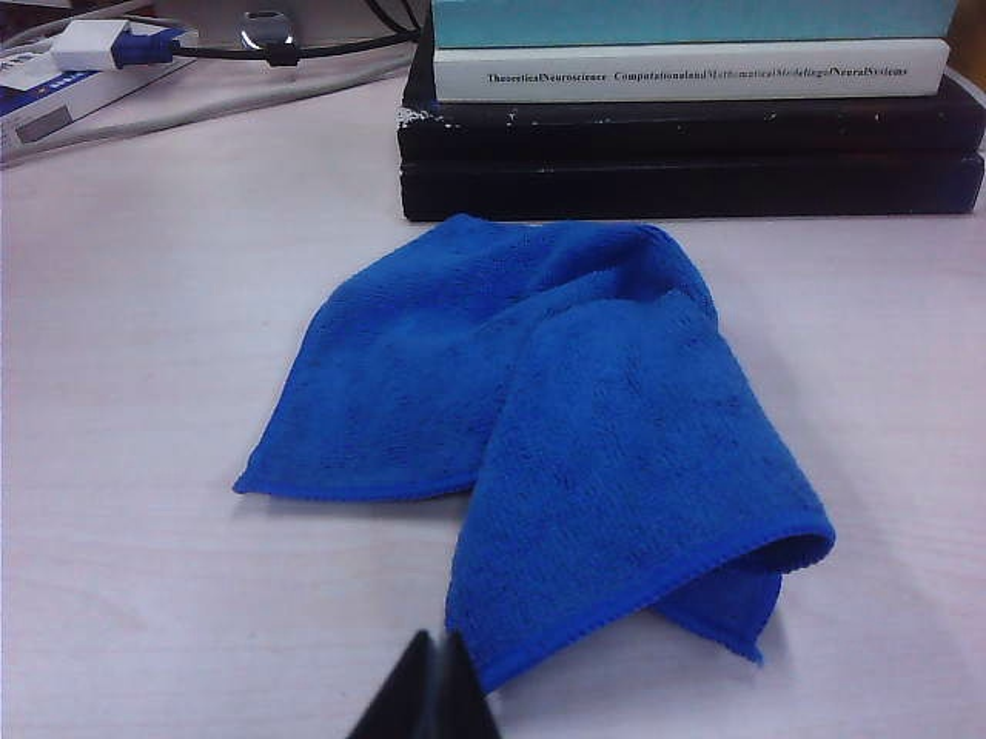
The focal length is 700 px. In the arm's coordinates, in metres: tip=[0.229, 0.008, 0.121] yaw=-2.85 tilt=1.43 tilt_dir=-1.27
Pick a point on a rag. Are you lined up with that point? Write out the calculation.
Rag: pixel (570, 417)
Where the gripper would land if it went straight down: below the picture
Offset right in the picture ≈ 0.024 m
Offset up in the picture ≈ 0.098 m
Picture right, in the arm's axes = (cos(yaw), sin(yaw)) = (cos(-2.85), sin(-2.85)) = (-0.958, -0.287)
Picture up, in the arm's axes = (-sin(yaw), cos(yaw)) = (0.287, -0.958)
Move = offset right × picture right + offset up × picture up = 0.024 × (-0.958, -0.287) + 0.098 × (0.287, -0.958) = (0.005, -0.101) m
New position = tip + move = (0.229, 0.008) + (0.005, -0.101) = (0.234, -0.093) m
Distance to move = √(0.005² + (-0.101)²) = 0.101 m
Lined up (within 0.02 m)? 0.101 ≥ 0.02, so no
